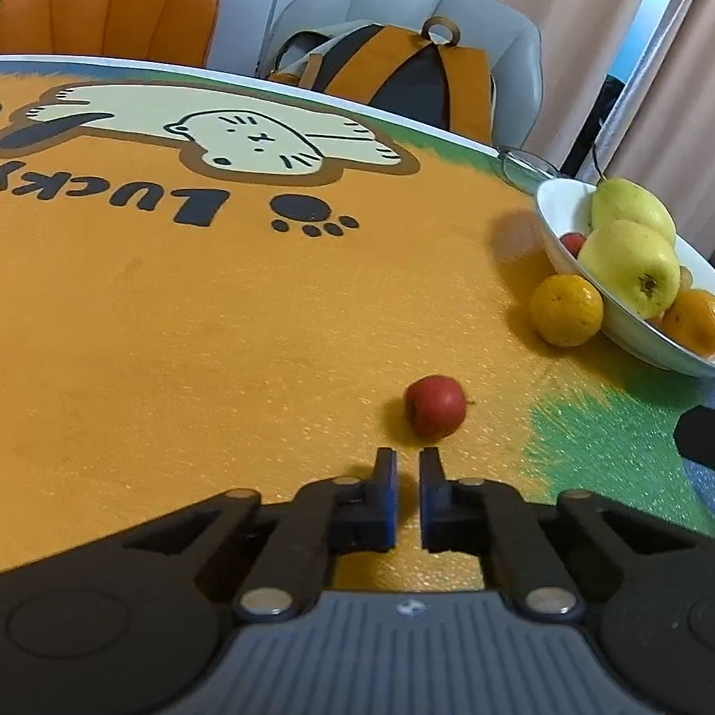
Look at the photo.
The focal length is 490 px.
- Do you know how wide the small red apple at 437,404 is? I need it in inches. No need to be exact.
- 1 in
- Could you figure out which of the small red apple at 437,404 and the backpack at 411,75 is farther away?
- The backpack
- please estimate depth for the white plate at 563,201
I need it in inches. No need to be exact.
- 14 in
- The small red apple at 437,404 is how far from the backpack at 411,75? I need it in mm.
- 628 mm
